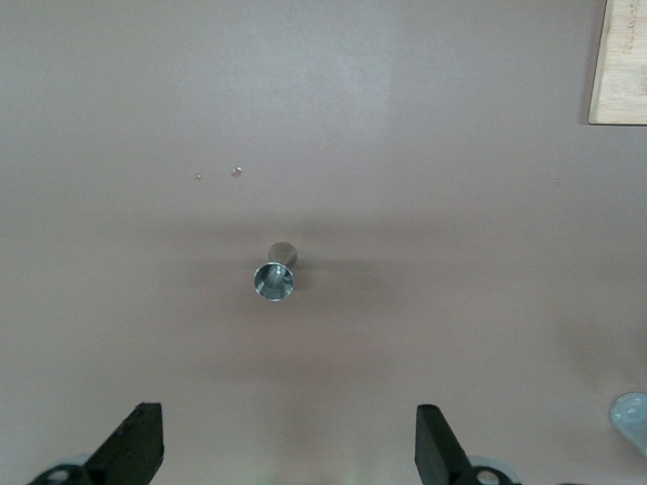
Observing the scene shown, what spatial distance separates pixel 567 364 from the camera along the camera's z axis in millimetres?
672

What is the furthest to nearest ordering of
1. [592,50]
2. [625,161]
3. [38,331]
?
[38,331], [625,161], [592,50]

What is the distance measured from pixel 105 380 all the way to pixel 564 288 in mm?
721

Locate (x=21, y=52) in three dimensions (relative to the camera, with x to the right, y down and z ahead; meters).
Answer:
(-0.390, -0.245, 0.551)

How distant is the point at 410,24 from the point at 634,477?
816 mm

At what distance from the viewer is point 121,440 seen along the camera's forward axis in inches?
4.78

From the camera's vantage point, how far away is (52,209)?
60.2 cm

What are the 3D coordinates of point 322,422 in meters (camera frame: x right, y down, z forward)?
(-0.002, 0.293, 0.694)

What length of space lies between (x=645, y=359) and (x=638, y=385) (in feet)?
0.156

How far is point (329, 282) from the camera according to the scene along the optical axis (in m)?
0.634

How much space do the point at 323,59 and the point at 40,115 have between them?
386 millimetres

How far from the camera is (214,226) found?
2.007 ft

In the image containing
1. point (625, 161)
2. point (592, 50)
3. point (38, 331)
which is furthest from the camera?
point (38, 331)

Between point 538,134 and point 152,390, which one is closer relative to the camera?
point 538,134

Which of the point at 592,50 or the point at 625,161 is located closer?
the point at 592,50

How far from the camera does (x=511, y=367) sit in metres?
0.673

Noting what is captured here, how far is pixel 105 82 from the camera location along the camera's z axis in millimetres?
561

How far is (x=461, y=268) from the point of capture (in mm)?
631

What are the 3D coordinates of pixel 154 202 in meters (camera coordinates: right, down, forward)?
(-0.237, -0.056, 0.602)

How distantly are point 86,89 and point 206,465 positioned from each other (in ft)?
2.002

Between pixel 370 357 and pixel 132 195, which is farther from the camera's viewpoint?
pixel 370 357

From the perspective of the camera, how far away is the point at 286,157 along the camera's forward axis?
588 mm

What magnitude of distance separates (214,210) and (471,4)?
16.85 inches
